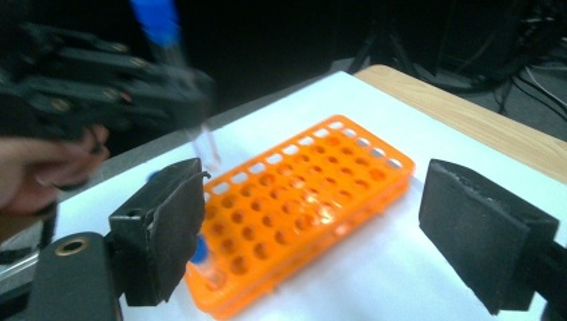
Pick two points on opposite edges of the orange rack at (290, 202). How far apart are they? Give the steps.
Physical size ≈ 12.5 cm
Opposite edges: (252, 159), (319, 254)
Apparent size = √((319 − 252)² + (254 − 159)²) = 116 px
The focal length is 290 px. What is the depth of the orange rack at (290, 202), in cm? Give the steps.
Distance from the camera = focal length × physical size / apparent size = 290 × 12.5 / 116 = 31.2 cm
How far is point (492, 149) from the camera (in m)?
0.354
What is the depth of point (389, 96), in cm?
46.2
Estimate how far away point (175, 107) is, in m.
0.156
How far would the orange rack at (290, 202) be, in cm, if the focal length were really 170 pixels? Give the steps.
Distance from the camera = focal length × physical size / apparent size = 170 × 12.5 / 116 = 18.3 cm
